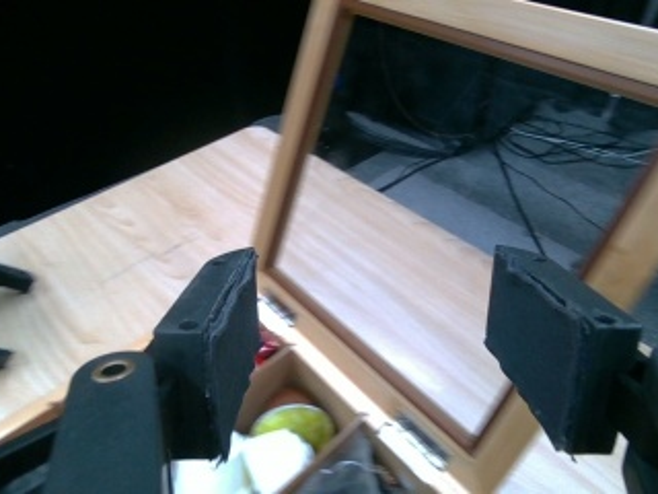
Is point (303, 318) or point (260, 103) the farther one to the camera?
point (260, 103)

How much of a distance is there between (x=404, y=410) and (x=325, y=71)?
0.699 feet

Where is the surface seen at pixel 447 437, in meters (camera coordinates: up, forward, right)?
(-0.106, 0.247, 0.066)

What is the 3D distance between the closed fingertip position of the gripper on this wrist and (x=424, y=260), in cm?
16.1

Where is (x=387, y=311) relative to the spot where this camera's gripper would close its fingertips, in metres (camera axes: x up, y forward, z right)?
(-0.034, 0.168, 0.026)

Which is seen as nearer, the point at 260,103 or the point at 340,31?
the point at 340,31

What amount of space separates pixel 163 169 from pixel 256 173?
12.8cm

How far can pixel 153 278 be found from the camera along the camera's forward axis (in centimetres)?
45.9

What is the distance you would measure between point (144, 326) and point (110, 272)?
0.090m

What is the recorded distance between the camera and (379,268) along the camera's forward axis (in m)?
0.284

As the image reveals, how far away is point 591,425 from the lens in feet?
0.229

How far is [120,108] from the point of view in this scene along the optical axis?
4.028ft

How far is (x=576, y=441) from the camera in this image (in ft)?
0.232

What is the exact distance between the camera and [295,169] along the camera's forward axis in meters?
0.308

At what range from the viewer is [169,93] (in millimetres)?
1298

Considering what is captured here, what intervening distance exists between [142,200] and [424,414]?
43.9 cm

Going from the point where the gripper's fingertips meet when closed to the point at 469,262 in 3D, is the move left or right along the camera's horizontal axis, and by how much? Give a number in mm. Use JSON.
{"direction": "right", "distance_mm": 69}

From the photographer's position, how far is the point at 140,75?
1.221 metres

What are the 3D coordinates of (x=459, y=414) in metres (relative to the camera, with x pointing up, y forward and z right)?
(-0.092, 0.244, 0.072)

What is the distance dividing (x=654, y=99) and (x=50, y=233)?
0.566 m

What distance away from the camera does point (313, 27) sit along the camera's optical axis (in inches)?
10.91

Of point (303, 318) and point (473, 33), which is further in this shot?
point (303, 318)

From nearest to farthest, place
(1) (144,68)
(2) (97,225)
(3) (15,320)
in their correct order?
1. (3) (15,320)
2. (2) (97,225)
3. (1) (144,68)

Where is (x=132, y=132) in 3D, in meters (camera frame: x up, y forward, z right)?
(0.327, 1.285, -0.561)

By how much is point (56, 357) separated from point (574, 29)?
44.4 cm

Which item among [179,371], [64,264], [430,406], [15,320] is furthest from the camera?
[64,264]

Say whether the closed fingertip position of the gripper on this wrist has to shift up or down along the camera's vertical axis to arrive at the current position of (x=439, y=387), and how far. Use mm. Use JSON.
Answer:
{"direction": "down", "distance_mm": 74}
